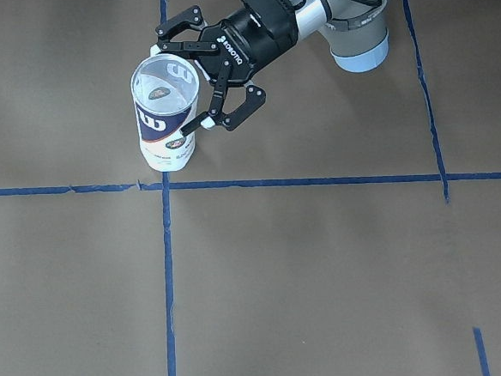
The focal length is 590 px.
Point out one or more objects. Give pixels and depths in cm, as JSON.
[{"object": "clear tennis ball can", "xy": [165, 87], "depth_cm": 74.7}]
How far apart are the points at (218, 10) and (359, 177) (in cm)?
34.4
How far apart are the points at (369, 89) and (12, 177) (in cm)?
54.5
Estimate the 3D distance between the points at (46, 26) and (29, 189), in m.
0.265
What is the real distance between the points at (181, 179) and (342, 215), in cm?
23.2
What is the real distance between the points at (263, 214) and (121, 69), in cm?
30.9
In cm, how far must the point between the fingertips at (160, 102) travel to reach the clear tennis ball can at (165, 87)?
6.0
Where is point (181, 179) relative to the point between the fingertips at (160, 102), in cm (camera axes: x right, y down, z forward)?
1.8, 10.6, 14.8
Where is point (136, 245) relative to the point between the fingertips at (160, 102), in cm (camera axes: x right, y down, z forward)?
-4.1, 19.1, 11.2
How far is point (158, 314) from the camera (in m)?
0.764
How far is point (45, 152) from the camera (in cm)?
84.4
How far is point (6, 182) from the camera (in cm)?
82.9
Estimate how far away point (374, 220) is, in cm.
83.0
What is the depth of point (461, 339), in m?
0.764
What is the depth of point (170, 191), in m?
0.831
